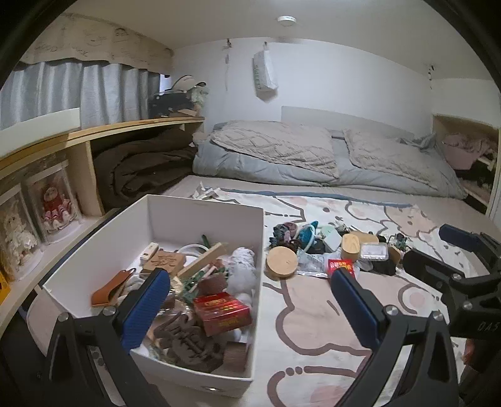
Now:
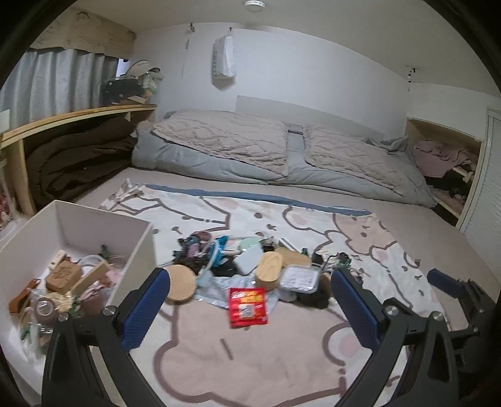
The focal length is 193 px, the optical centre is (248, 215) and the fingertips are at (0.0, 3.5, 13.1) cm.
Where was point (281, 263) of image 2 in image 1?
[358, 241]
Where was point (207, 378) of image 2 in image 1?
[323, 333]
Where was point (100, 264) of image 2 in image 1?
[213, 248]
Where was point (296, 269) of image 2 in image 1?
[369, 245]
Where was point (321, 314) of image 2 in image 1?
[392, 279]
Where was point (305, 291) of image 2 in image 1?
[380, 259]
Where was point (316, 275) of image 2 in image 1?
[385, 248]
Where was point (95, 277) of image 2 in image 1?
[206, 261]
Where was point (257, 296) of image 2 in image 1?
[347, 265]
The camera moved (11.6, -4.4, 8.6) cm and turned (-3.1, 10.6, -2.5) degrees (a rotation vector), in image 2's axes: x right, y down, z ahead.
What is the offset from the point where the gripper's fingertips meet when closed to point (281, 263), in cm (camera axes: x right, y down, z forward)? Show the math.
Match in image 1: (358, 241)
Lens distortion: too large to triangulate
Estimated depth ~ 35.9 cm
Right of the camera ~ 6.3 cm
Down from the camera ~ 9.3 cm
Offset = (right, down, depth) - fingertips = (6.3, 9.3, 35.9) - (0.0, 3.5, 13.1) = (6.3, 5.8, 22.8) cm
Between the fingers? no
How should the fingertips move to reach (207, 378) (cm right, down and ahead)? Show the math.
Match in image 1: (323, 333)
Lens distortion: too large to triangulate
Estimated depth ~ 18.1 cm
Right of the camera ~ -5.4 cm
Down from the camera ~ 21.5 cm
Offset = (right, down, depth) - fingertips = (-5.4, 21.5, 18.1) - (0.0, 3.5, 13.1) = (-5.4, 18.0, 5.0) cm
Between the fingers? no
